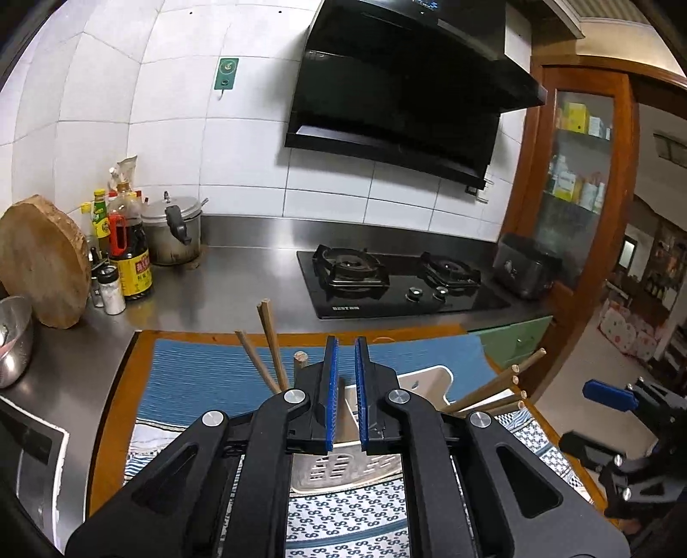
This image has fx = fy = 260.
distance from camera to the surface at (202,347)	41 centimeters.
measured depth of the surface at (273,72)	69 centimeters.
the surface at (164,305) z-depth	54 centimeters.
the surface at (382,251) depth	113 centimeters.
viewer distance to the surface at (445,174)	100 centimeters.
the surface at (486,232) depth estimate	130 centimeters.
